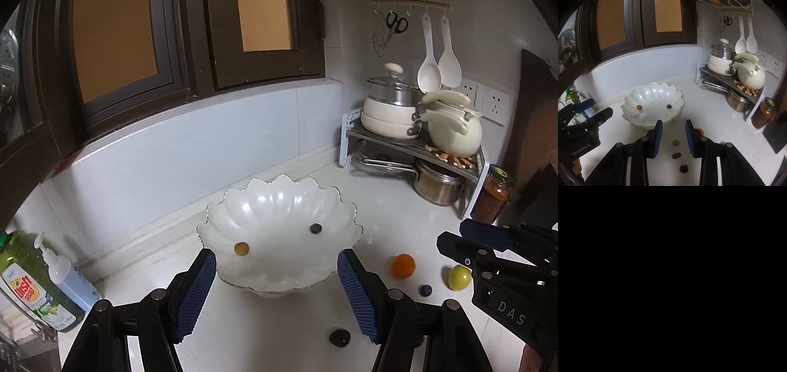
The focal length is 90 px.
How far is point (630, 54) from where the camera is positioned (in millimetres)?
380

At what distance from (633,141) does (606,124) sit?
0.673 feet

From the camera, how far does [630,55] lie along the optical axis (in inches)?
14.44

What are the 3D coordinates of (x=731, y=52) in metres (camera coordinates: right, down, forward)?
(0.277, -0.223, 0.317)

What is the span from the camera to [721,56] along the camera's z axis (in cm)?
35.0

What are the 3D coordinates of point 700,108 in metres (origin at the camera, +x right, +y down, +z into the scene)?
(0.130, 0.047, 0.412)

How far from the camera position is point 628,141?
284 mm

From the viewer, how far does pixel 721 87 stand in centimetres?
42.9

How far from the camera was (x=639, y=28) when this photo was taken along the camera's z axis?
33.9 centimetres

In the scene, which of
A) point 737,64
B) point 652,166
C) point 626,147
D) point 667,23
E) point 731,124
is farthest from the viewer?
point 667,23

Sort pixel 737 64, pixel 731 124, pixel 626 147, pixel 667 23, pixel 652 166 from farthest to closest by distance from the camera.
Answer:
pixel 667 23, pixel 731 124, pixel 737 64, pixel 652 166, pixel 626 147

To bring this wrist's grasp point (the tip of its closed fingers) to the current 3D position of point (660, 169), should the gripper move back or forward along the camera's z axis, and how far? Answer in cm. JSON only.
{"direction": "forward", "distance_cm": 7.9}

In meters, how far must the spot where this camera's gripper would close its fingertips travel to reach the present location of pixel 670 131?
0.217

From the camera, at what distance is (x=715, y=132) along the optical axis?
0.303m

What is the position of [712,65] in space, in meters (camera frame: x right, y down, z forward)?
(0.200, -0.172, 0.407)

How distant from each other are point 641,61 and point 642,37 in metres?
0.150

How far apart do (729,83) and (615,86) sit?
59.8 cm

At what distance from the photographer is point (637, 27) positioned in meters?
0.332

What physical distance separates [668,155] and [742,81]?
17.06 inches

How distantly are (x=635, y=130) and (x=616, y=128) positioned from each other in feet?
0.338

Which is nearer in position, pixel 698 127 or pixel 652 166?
pixel 652 166

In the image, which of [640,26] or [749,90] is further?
[640,26]

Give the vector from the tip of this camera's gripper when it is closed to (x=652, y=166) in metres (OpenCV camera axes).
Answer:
(-0.069, 0.184, 0.087)

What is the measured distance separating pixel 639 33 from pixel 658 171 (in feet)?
2.038

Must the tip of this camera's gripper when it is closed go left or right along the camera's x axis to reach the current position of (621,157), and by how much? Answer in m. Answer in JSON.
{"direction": "left", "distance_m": 0.043}

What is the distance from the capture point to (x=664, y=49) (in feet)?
1.364

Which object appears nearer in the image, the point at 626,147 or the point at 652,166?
the point at 626,147
